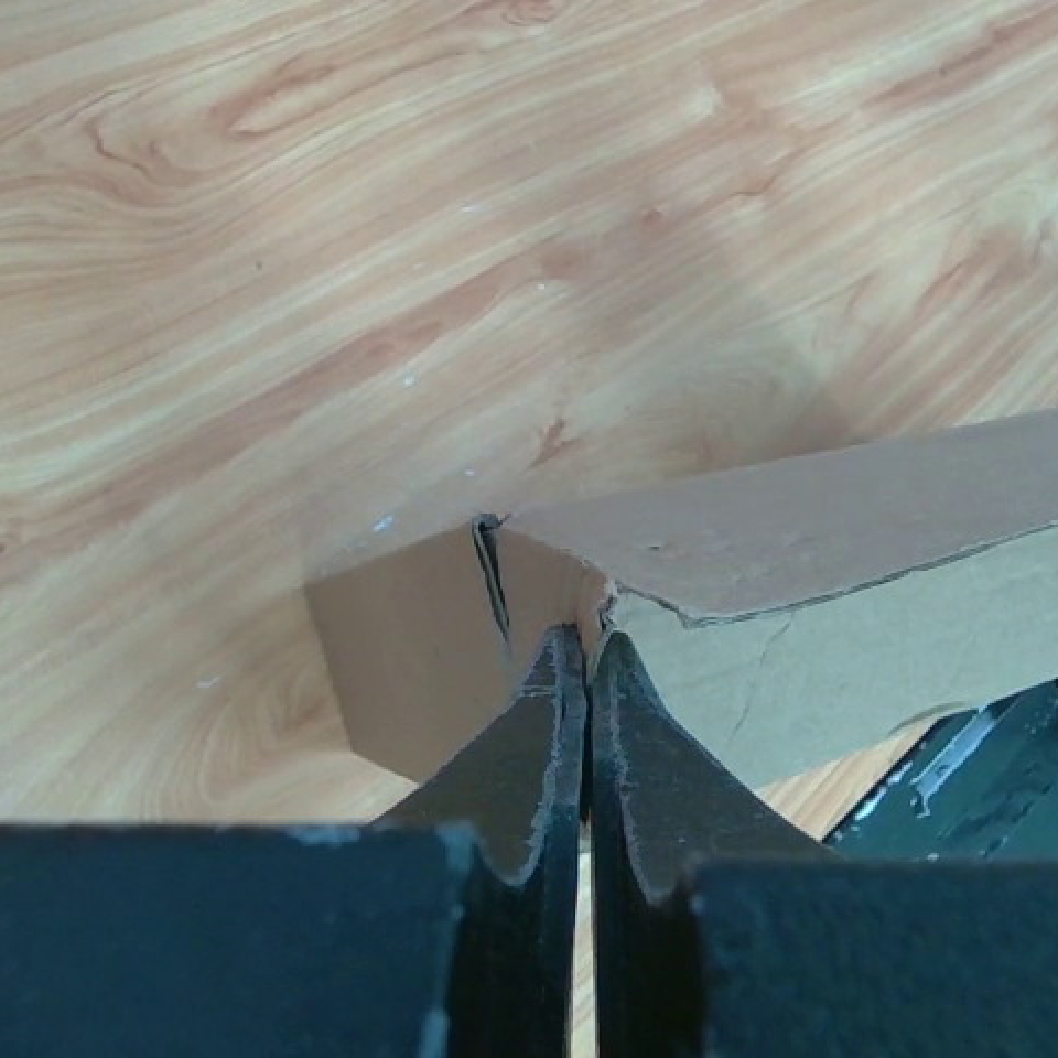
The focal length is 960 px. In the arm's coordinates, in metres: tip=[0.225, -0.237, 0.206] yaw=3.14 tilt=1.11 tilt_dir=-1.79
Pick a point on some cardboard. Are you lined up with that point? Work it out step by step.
Cardboard: pixel (1050, 505)
Going straight down, the gripper lands at: (487, 661)
Offset right in the picture ≈ 0.076 m
Offset up in the picture ≈ 0.026 m
Picture right, in the arm's axes = (cos(yaw), sin(yaw)) = (cos(3.14), sin(3.14)) = (-1.000, 0.002)
Picture up, in the arm's axes = (-sin(yaw), cos(yaw)) = (-0.002, -1.000)
Move = offset right × picture right + offset up × picture up = 0.076 × (-1.000, 0.002) + 0.026 × (-0.002, -1.000) = (-0.076, -0.026) m
Target = tip + move = (0.225, -0.237) + (-0.076, -0.026) = (0.149, -0.263) m
Distance to move = √((-0.076)² + (-0.026)²) = 0.080 m
Lined up (within 0.02 m)? 0.080 ≥ 0.02, so no
